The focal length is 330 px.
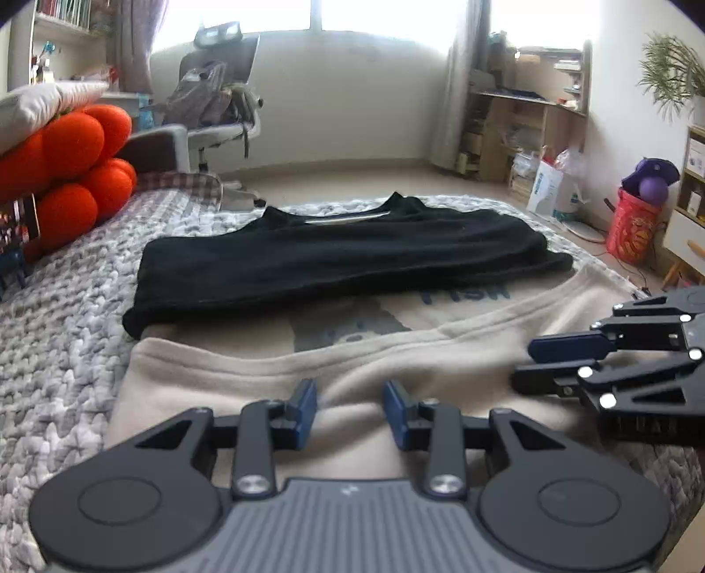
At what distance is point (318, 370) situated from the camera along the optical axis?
0.17m

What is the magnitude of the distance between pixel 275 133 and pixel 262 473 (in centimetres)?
232.2

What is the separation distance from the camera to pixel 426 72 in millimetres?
1952

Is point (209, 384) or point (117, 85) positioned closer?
point (209, 384)

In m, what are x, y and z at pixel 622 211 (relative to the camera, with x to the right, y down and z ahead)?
(1.376, -0.501, 1.177)

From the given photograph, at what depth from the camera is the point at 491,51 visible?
1.86m

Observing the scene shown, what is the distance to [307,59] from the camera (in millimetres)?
1724

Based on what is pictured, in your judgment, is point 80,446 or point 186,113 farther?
point 186,113

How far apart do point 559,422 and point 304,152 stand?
233.3 cm

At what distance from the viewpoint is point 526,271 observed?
261 millimetres

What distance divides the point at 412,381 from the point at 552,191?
186.7cm

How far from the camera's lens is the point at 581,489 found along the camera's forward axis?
1.91 inches

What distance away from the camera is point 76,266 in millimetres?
323

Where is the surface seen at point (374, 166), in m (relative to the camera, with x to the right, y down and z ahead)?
(0.189, -1.089, 2.312)

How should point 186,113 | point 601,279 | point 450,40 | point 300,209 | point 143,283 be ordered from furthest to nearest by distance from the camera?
point 450,40 → point 186,113 → point 300,209 → point 601,279 → point 143,283

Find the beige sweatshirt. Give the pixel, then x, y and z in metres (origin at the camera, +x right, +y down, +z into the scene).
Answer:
(246, 379), at (-0.053, 0.035, 0.163)

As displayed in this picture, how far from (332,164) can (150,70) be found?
4.808ft

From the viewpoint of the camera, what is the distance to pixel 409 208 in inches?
13.99
